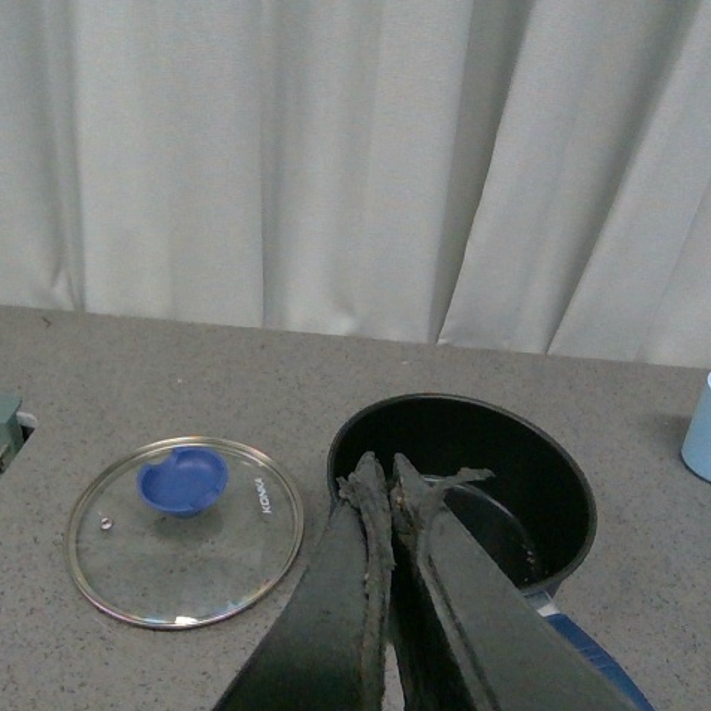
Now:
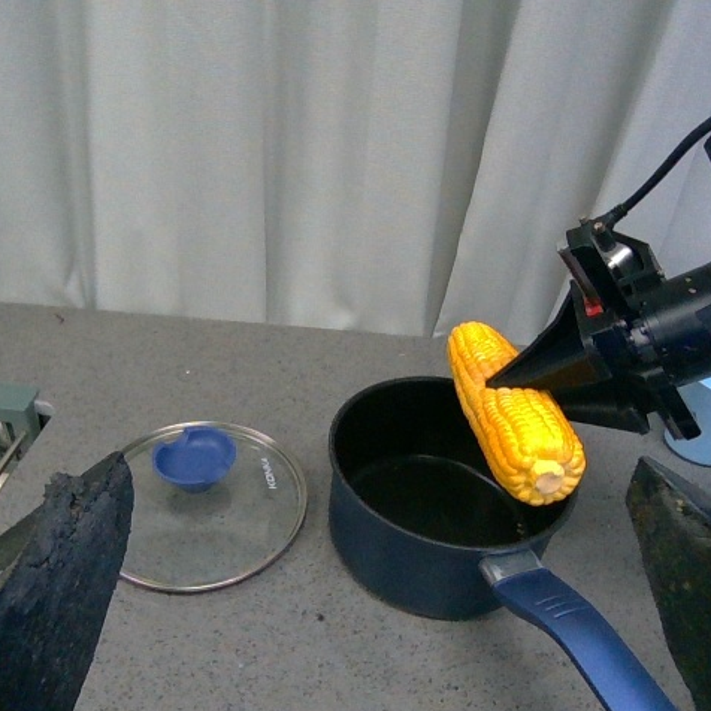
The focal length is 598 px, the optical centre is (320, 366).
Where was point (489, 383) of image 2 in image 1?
moved
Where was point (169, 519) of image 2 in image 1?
[156, 544]
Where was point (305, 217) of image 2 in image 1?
[304, 218]
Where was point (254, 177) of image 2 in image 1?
[251, 175]
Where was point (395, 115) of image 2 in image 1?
[401, 112]
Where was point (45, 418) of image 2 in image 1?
[28, 431]
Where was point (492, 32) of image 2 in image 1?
[505, 23]
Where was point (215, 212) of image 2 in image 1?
[210, 212]
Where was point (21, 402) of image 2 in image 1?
[3, 414]
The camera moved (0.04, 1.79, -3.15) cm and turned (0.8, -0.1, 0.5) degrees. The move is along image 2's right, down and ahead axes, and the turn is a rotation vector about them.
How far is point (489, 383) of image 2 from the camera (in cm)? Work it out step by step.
Match in image 1: it moved, so can't triangulate
Depth by eye ≈ 34.9 cm
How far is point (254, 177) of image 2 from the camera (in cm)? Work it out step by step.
Match in image 1: (251, 175)
Lens distortion: small
With the camera's turn undone = (251, 175) rotated by (-0.8, 0.1, -0.5) degrees = (251, 185)
Parallax in y = 185 - 177 = 8 px, too small to triangulate
Depth by eye ≈ 61.7 cm
